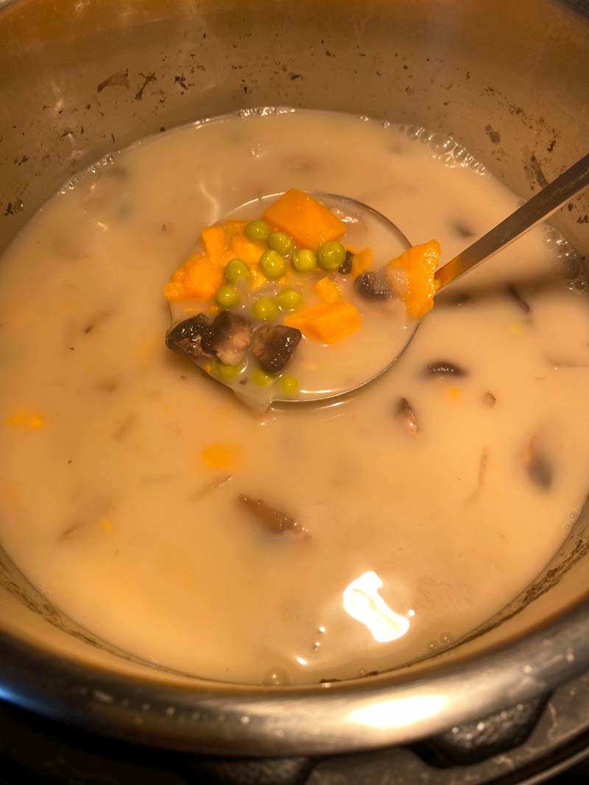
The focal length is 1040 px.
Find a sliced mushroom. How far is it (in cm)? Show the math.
Pixel: (270, 516)
Endpoints: (237, 496), (302, 533)
Apparent size = √((302 − 237)² + (533 − 496)²) = 75 px
Actual size ≈ 2.6 cm
Depth = focal length × actual size ÷ apparent size = 1040 × 2.6 ÷ 75 = 36.1 cm
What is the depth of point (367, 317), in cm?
39.8
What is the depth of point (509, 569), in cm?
36.6
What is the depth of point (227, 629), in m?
0.349
